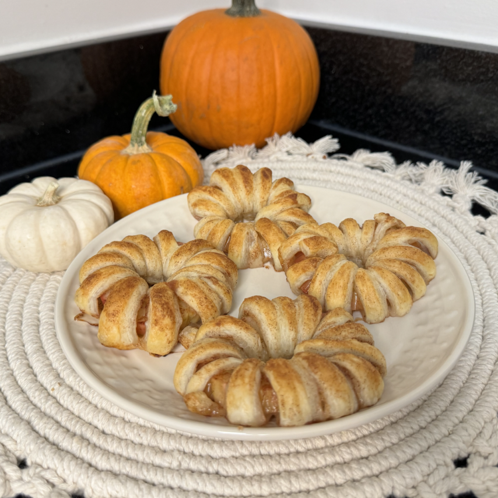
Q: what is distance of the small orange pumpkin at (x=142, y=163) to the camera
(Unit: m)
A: 0.456
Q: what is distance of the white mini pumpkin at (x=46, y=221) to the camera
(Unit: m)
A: 0.400
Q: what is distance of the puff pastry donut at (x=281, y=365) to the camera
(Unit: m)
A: 0.296
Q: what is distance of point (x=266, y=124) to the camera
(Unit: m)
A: 0.546
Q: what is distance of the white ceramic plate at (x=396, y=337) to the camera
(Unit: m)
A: 0.351
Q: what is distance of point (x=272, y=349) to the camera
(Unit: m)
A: 0.328
